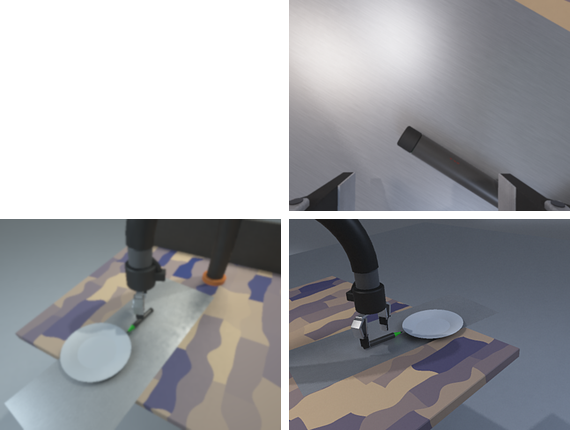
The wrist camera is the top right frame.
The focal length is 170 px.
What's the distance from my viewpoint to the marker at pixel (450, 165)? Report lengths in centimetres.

roughly 12.1 cm

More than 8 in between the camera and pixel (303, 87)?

no

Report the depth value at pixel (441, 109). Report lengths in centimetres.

roughly 14.0 cm

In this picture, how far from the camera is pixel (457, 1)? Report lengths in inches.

roughly 5.7 in

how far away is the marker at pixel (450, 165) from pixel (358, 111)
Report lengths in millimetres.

roughly 83 mm

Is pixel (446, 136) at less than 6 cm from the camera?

no

